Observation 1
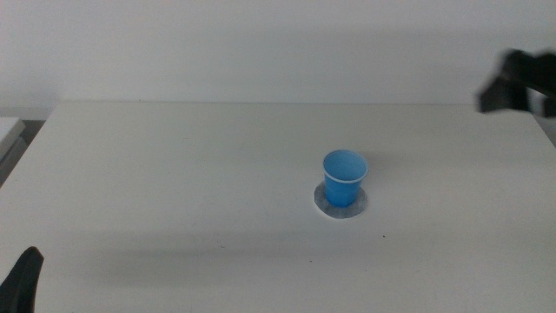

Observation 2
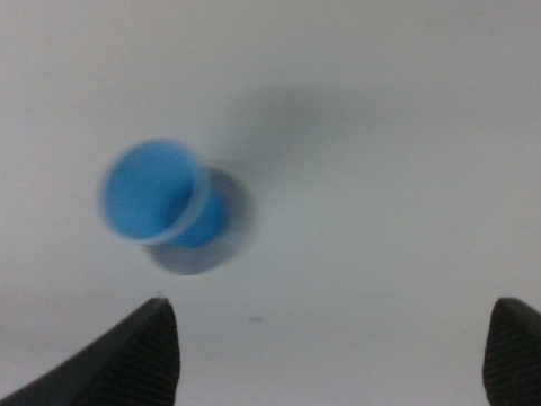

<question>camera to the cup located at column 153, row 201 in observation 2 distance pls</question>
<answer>37.1cm</answer>
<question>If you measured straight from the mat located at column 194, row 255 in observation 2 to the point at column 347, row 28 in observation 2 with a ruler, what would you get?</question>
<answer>22.6cm</answer>
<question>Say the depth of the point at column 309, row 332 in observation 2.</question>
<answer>35.8cm</answer>
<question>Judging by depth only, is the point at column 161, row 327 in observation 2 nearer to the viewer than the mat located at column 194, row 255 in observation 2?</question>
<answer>yes</answer>
